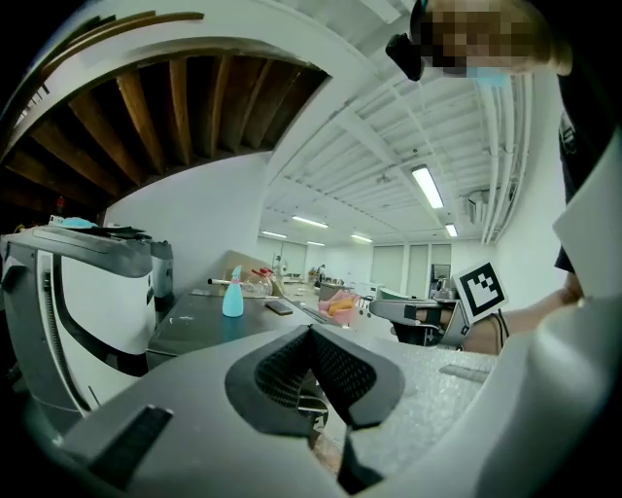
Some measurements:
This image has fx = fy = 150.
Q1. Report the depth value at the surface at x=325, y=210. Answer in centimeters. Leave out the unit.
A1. 422.4

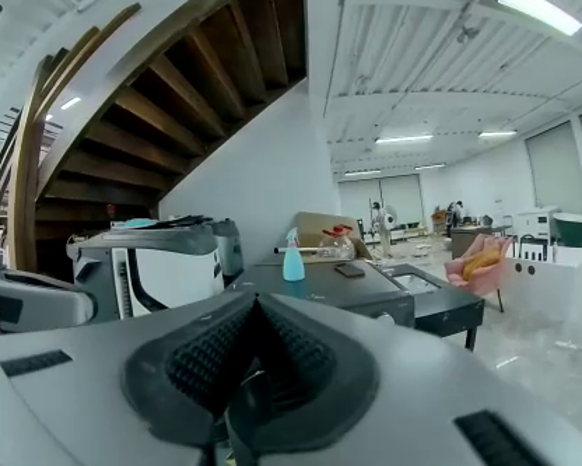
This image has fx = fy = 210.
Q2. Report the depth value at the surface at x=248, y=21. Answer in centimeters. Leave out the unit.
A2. 94.6

